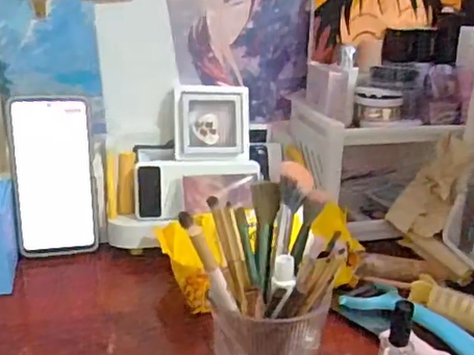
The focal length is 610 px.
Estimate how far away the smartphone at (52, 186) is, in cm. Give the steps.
Edge pixels: (46, 96), (60, 254)
Actual size across the view ≈ 16.7 cm
Size in the image = sqrt((60 - 46)^2 + (254 - 96)^2) = 159 px
Depth = focal length * actual size / size in the image = 610 * 16.7 / 159 = 64.1 cm
